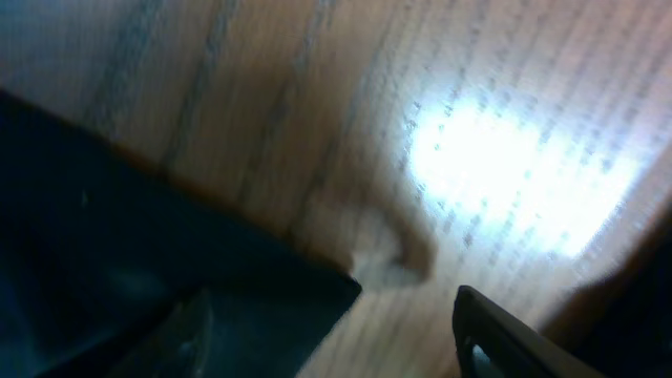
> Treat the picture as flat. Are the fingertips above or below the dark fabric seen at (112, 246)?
below
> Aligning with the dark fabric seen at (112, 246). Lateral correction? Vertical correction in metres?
0.054 m left / 0.023 m up
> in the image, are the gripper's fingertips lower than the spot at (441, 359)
no
